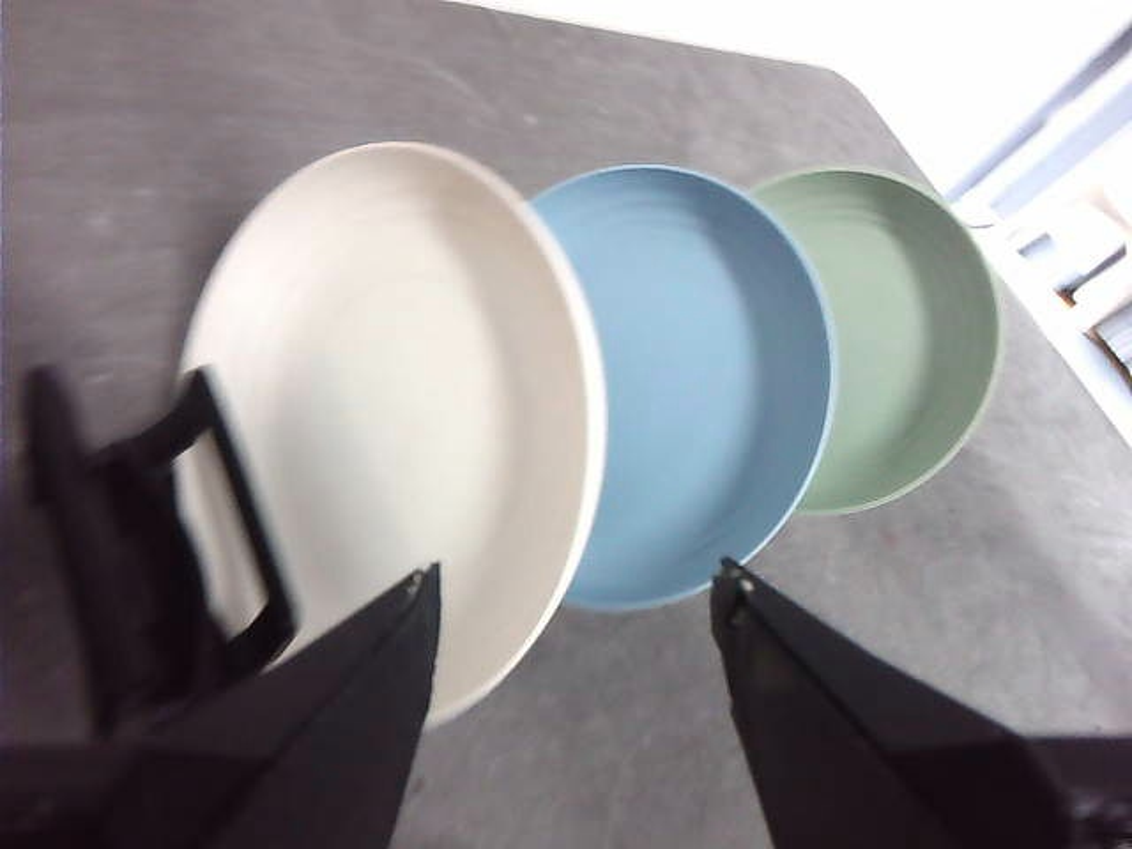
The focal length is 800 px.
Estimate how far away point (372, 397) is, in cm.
32.4
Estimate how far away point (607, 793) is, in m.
0.377
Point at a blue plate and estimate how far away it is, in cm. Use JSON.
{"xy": [704, 299], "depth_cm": 37.4}
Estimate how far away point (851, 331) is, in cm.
47.3
